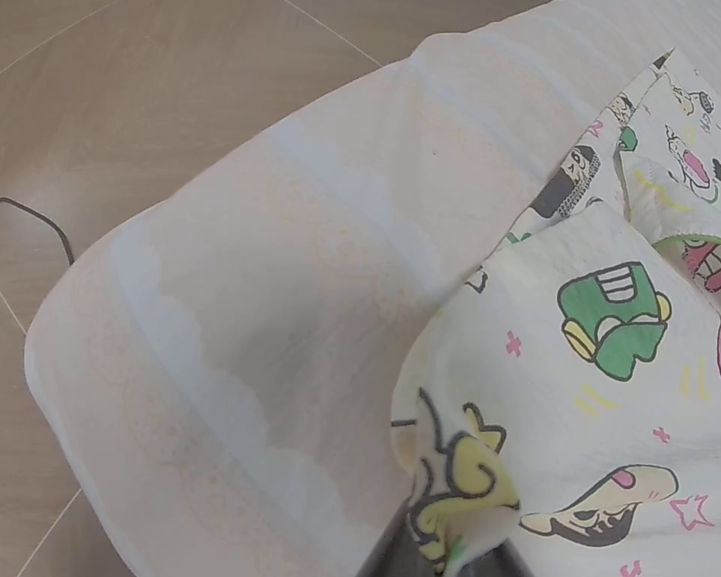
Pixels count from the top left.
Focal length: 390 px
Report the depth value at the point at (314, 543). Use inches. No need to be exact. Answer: 4 in.
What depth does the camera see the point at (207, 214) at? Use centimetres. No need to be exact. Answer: 14 cm.
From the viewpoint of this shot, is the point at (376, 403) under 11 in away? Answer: Yes.
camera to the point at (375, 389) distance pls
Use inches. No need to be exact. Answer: 4 in.
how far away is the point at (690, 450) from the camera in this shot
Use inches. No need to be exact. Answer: 4 in.
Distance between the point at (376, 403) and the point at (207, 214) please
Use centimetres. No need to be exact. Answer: 9 cm.
